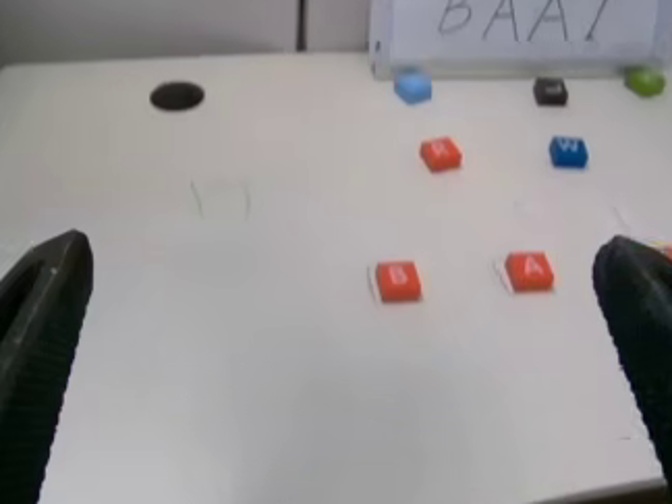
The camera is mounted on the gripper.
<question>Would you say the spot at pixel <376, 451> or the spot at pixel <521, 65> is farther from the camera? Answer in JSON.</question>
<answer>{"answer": "spot at pixel <521, 65>"}</answer>
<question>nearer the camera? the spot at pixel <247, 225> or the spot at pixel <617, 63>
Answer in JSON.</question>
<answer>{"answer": "spot at pixel <247, 225>"}</answer>
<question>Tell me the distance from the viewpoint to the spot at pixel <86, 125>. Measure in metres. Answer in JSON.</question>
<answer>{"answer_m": 0.677}</answer>
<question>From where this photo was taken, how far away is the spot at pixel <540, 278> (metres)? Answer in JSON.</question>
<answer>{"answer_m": 0.551}</answer>
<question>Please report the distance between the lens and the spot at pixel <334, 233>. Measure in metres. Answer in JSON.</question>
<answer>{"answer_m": 0.591}</answer>
